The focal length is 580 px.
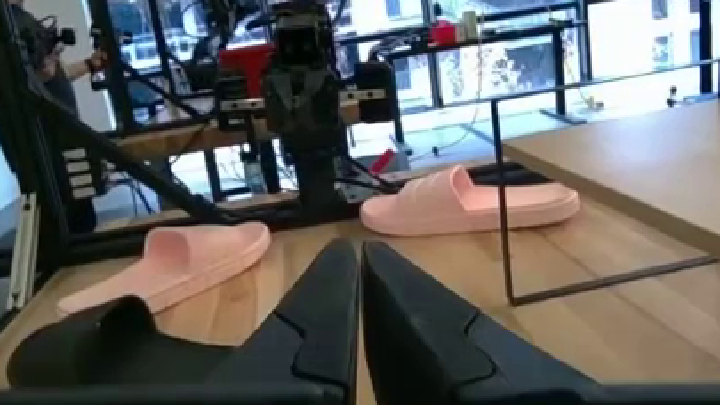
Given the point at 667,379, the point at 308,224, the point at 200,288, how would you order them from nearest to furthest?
the point at 667,379 → the point at 200,288 → the point at 308,224

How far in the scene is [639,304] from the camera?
496 millimetres

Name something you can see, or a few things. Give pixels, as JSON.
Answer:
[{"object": "person", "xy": [22, 16]}]

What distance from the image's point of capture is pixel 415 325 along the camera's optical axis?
0.076m

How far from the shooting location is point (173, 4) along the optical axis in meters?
3.229

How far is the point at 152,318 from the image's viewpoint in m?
0.495

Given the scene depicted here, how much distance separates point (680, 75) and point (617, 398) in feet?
14.930

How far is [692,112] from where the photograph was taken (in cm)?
47.5

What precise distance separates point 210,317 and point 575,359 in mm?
323

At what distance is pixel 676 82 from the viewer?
3.977 meters

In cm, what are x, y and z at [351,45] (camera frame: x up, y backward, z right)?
(100.0, -362.9, -6.3)

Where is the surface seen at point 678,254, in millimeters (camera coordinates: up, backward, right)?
(-48, -569, 297)

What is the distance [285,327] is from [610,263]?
55.7cm

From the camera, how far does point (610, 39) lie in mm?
3854

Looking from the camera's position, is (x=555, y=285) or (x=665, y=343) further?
(x=555, y=285)

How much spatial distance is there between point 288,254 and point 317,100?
0.656ft

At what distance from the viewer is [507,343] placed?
0.070 m

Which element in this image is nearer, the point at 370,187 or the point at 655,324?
the point at 655,324
